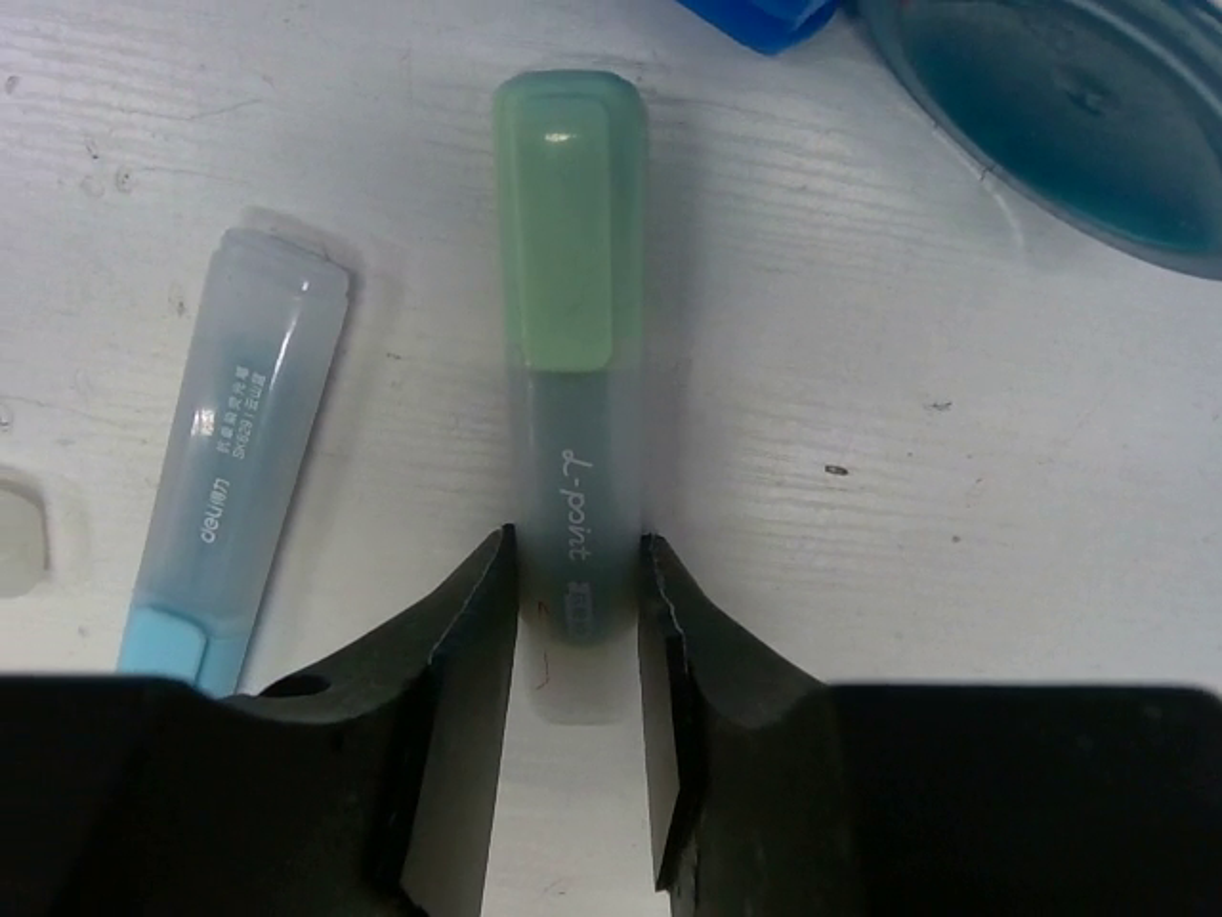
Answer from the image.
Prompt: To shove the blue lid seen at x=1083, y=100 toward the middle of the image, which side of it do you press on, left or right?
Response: Right

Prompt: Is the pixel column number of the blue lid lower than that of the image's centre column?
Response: No

